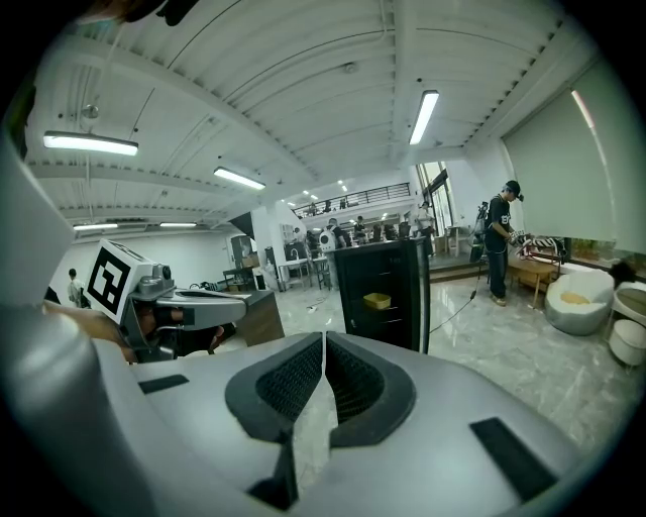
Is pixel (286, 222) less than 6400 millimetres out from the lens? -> yep
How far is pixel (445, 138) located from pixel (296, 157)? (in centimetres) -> about 316.5 centimetres
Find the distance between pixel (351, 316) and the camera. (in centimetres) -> about 82.6 centimetres
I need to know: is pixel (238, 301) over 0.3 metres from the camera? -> nope
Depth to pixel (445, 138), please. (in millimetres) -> about 2206 millimetres
